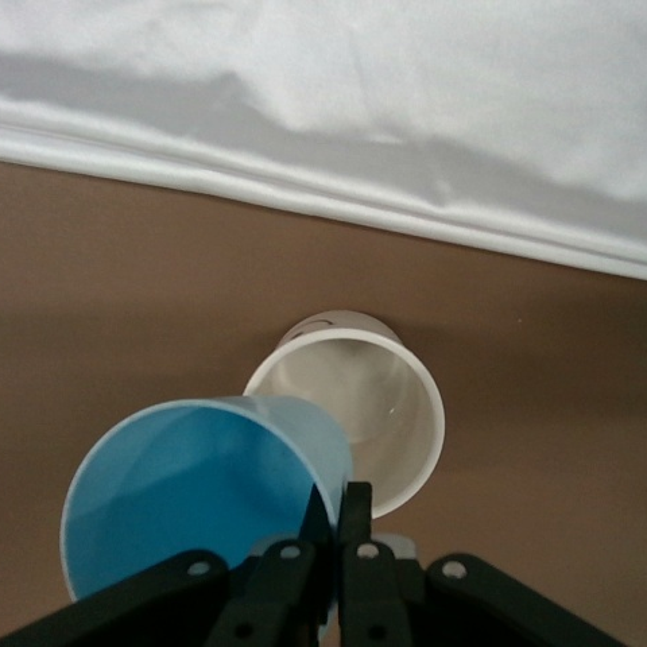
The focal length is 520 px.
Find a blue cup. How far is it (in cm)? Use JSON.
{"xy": [196, 492], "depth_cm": 18.9}
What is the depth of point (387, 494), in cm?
25.2
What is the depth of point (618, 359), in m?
0.328
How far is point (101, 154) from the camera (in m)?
0.279
